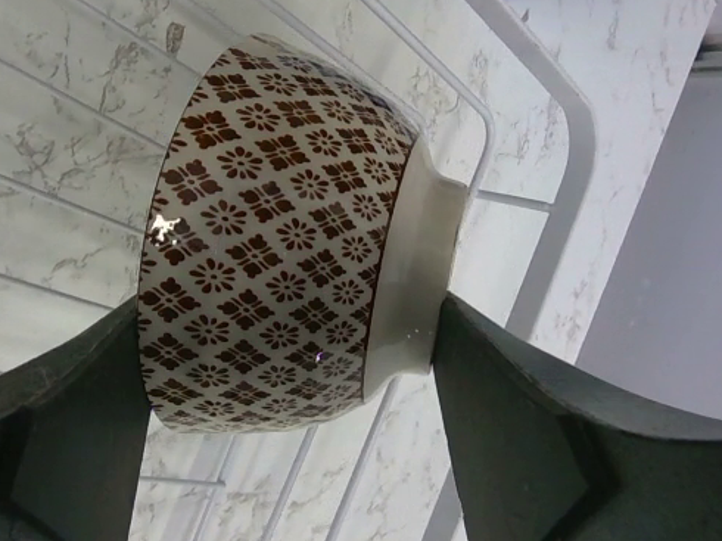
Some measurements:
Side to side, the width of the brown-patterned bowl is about 0.069 meters.
